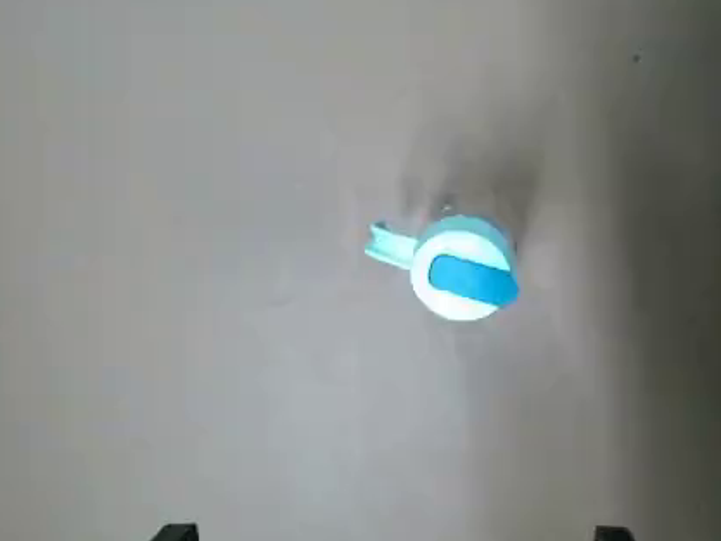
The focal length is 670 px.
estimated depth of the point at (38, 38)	625 millimeters.
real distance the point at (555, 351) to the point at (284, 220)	268 millimeters.
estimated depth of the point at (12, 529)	693 millimeters.
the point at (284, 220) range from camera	610 millimeters.
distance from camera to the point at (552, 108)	560 millimeters.
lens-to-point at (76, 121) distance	629 millimeters.
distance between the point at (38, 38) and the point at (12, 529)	470 millimeters.
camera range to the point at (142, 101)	617 millimeters.
